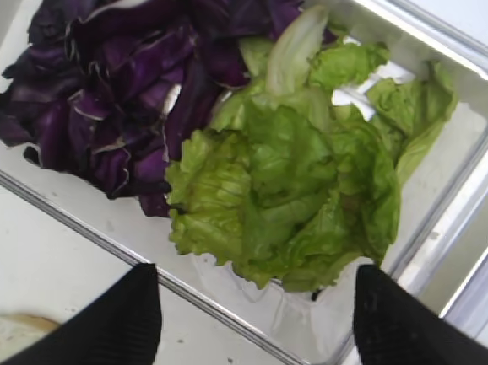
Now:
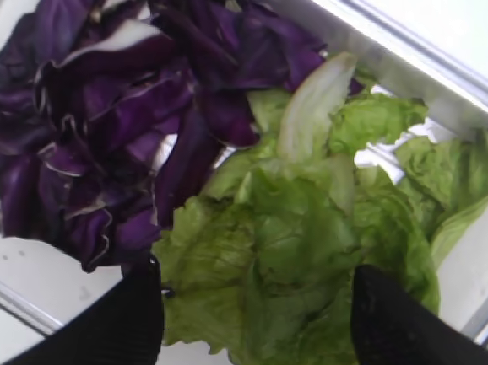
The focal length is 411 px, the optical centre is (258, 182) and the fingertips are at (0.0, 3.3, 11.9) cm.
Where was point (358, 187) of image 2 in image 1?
[335, 121]
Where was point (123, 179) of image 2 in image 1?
[139, 121]
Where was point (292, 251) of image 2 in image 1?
[280, 170]
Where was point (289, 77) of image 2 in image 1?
[273, 28]
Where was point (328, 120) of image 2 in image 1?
[306, 63]
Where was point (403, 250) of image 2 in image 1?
[371, 167]
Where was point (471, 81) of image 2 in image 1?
[419, 17]
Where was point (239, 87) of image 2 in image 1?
[231, 35]
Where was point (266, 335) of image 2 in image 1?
[262, 241]
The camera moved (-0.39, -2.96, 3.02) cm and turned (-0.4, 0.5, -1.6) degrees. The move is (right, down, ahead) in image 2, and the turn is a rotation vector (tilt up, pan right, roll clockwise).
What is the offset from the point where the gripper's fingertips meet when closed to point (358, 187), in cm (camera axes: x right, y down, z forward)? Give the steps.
In image 1: (335, 121)
Lens distortion: small
With the camera's turn undone = (335, 121) rotated by (0.4, -0.5, 1.6) degrees = (333, 120)
Parallax in y = 120 − 187 = -67 px
Pixels from centre = 120 − 182 = -62 px
Depth = (focal length × move down − pixels from centre × move ahead) ÷ parallax = (411 × (-2.96) − (-62) × 3.02) ÷ (-67) = (-1216.56 − (-187.24)) ÷ (-67) = -1029.32 ÷ (-67) = 15.4 cm
Right of the camera = (x − centre x) × depth ÷ focal length = (358 − 258) × 15.4 ÷ 411 = 3.7 cm
Down from the camera = (y − centre y) × depth ÷ focal length = (187 − 182) × 15.4 ÷ 411 = 0.2 cm
Offset = (right, down, depth) − fingertips = (3.7, 0.2, 15.4) − (0.0, 3.3, 11.9) = (3.7, -3.1, 3.5) cm
If I closed now, would that point be between the fingertips? no
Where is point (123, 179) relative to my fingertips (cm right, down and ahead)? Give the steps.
In image 1: (139, 121)
Lens distortion: small
With the camera's turn undone = (139, 121) rotated by (0.4, -0.5, 1.6) degrees = (137, 115)
Parallax in y = 115 − 179 = -64 px
Pixels from centre = 115 − 182 = -67 px
Depth = (focal length × move down − pixels from centre × move ahead) ÷ parallax = (411 × (-2.96) − (-67) × 3.02) ÷ (-64) = (-1216.56 − (-202.34)) ÷ (-64) = -1014.22 ÷ (-64) = 15.8 cm
Right of the camera = (x − centre x) × depth ÷ focal length = (123 − 258) × 15.8 ÷ 411 = -5.2 cm
Down from the camera = (y − centre y) × depth ÷ focal length = (179 − 182) × 15.8 ÷ 411 = -0.1 cm
Offset = (right, down, depth) − fingertips = (-5.2, -0.1, 15.8) − (0.0, 3.3, 11.9) = (-5.2, -3.4, 3.9) cm
If I closed now, would that point be between the fingertips? no
